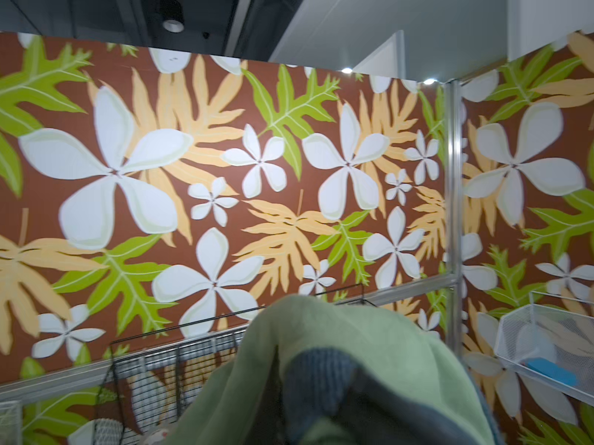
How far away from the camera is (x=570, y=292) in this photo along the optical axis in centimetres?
57.5

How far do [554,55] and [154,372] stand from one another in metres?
1.054

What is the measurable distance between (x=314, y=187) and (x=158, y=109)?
0.357 m

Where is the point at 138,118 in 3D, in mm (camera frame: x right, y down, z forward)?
(-295, -180, 452)

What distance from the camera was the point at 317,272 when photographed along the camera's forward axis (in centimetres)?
63.0

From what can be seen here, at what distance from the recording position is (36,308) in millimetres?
418

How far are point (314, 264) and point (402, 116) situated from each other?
0.457 m

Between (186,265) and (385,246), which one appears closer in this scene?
(186,265)

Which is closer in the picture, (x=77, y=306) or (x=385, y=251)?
(x=77, y=306)

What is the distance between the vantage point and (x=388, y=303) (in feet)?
2.399

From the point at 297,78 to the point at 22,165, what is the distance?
533 millimetres

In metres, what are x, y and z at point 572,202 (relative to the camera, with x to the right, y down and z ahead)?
(0.593, -0.040, 0.554)

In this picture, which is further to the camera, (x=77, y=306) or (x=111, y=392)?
(x=111, y=392)

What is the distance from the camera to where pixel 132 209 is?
461mm

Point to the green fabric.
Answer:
(358,347)

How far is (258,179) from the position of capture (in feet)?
1.801

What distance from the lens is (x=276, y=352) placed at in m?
0.084

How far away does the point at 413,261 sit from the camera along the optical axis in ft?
2.492
